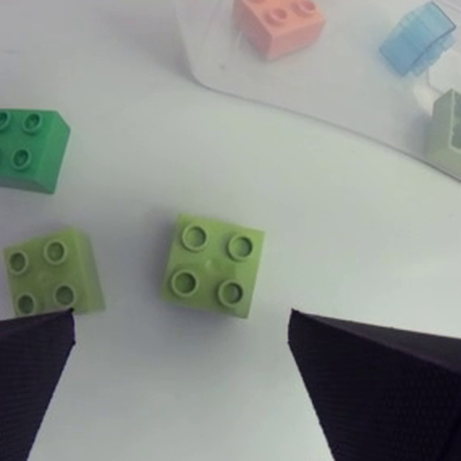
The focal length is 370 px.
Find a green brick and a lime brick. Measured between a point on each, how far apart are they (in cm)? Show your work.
Green brick: pixel (25, 146), depth ≈ 13.8 cm
Lime brick: pixel (214, 264), depth ≈ 12.6 cm
Gap across the image ≈ 8.8 cm
Depth gap = 13.8 − 12.6 = 1.2 cm
Total distance = √(gap across the image² + depth gap²) = √(8.8² + 1.2²) = 8.9 cm
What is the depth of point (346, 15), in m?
0.166
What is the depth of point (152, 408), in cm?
13.5
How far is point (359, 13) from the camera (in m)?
0.166
